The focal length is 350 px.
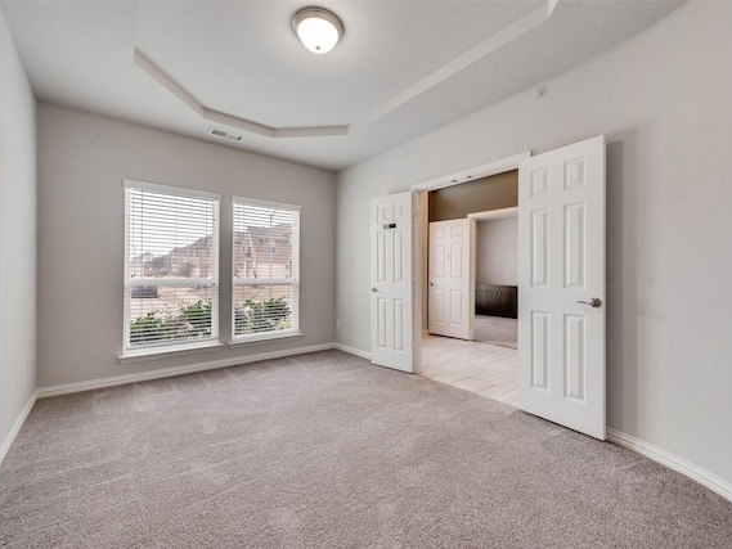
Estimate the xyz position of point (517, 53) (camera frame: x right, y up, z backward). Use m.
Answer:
(1.10, 1.60, -2.46)

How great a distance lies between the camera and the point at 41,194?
3.32 meters

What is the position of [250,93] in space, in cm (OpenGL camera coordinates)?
(-107, 169, -325)

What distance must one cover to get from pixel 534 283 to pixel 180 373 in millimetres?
3865

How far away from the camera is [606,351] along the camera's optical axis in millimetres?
2405

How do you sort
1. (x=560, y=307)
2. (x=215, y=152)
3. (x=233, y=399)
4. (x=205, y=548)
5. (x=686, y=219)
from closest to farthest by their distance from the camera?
(x=205, y=548), (x=686, y=219), (x=560, y=307), (x=233, y=399), (x=215, y=152)

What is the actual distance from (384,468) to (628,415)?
169 centimetres

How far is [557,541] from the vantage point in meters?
1.47

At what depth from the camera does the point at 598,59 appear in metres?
2.44

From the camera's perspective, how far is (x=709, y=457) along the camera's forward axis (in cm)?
185

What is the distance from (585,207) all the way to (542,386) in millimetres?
1404

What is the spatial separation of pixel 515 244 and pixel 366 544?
29.4 feet

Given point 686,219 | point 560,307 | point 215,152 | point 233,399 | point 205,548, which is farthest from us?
point 215,152

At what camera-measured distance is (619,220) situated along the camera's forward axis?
2335 millimetres

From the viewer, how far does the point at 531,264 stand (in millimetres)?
2770

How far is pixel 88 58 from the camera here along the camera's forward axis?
8.66ft

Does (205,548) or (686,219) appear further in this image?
(686,219)

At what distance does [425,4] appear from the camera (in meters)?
2.15

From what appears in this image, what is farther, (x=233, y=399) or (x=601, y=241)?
(x=233, y=399)

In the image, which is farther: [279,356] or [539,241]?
[279,356]

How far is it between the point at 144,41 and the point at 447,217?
5217mm

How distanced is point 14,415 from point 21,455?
0.45 metres

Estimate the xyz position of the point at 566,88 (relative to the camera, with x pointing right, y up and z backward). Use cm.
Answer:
(157, 146, -264)
